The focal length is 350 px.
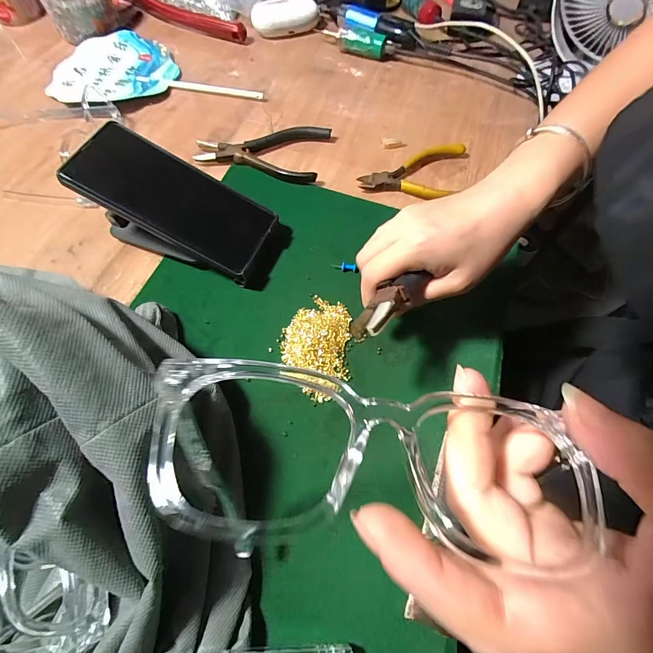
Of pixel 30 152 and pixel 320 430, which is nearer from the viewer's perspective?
pixel 320 430

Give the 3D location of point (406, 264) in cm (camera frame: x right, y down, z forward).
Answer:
(5.1, -3.9, 22.3)

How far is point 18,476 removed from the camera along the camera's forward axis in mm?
163

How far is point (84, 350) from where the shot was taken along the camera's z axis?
0.579ft

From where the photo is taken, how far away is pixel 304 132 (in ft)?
1.30

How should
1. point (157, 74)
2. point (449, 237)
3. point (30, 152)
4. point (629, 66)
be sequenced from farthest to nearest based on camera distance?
1. point (157, 74)
2. point (30, 152)
3. point (629, 66)
4. point (449, 237)

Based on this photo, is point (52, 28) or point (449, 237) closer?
point (449, 237)

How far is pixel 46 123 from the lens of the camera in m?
0.42

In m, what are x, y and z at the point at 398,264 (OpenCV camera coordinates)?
(0.046, -0.039, 0.224)

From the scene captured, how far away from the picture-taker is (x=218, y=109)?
43.1 cm

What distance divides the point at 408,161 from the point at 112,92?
0.37 meters

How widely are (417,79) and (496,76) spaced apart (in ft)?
0.32

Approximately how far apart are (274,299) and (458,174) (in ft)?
0.81

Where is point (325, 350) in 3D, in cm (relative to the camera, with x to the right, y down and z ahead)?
(-0.1, 2.0, 28.8)

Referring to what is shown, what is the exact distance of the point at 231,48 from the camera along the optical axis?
0.48 m

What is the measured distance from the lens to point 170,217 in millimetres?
296

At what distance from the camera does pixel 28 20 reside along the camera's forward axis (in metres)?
0.52

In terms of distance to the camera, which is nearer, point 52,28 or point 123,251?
point 123,251

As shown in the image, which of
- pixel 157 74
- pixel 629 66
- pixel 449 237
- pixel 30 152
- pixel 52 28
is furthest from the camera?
pixel 52 28

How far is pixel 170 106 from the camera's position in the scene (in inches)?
16.81

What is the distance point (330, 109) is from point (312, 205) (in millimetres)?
152

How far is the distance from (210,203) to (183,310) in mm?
98

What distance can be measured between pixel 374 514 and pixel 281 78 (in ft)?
1.71
